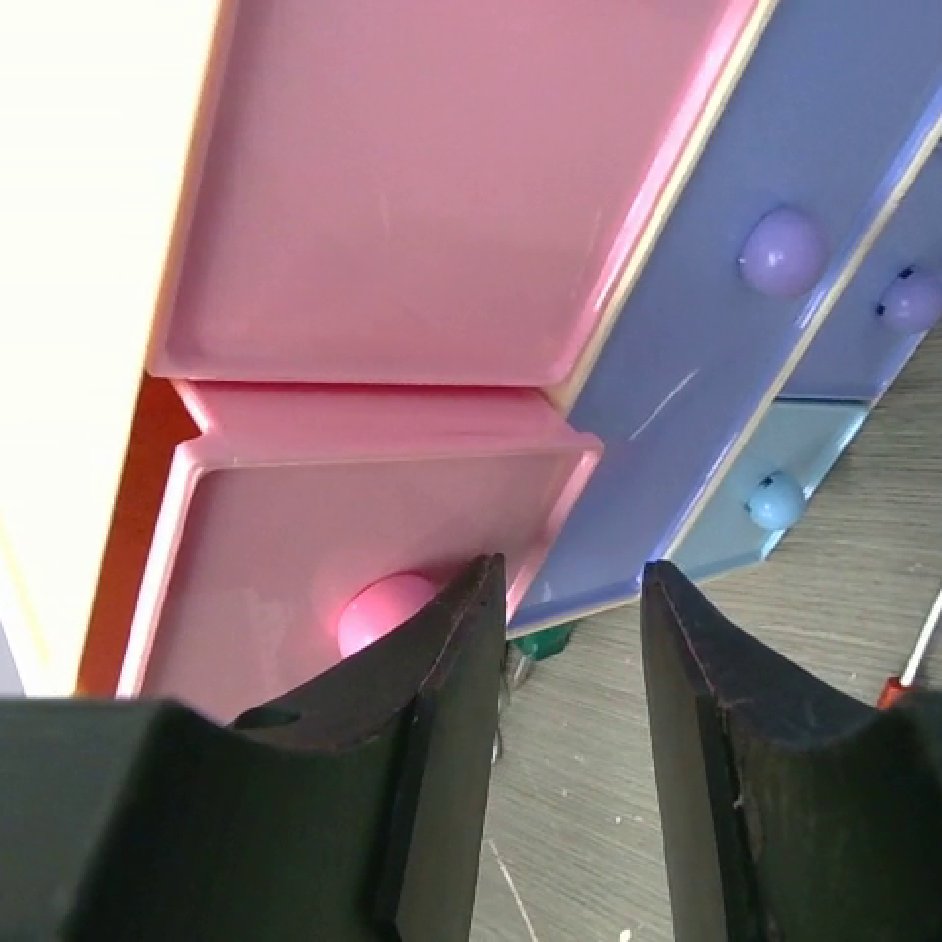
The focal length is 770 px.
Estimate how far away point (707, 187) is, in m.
0.14
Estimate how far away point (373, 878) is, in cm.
6.4
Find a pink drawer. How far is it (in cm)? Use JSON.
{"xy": [428, 181], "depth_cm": 10.3}
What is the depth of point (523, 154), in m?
0.11
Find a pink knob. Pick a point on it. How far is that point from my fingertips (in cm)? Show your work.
Where the fingertips would meet: pixel (571, 572), depth ≈ 14.9 cm
Pink knob: pixel (393, 599), depth ≈ 12.8 cm
Ahead = object depth - fingertip depth = 12.8 - 14.9 = -2.1 cm
Right of the fingertips ≈ -2.9 cm
Down from the fingertips ≈ 0.2 cm
Total distance = √(ahead² + right² + down²) = √((-2.1)² + (-2.9)² + 0.2²) = 3.6 cm
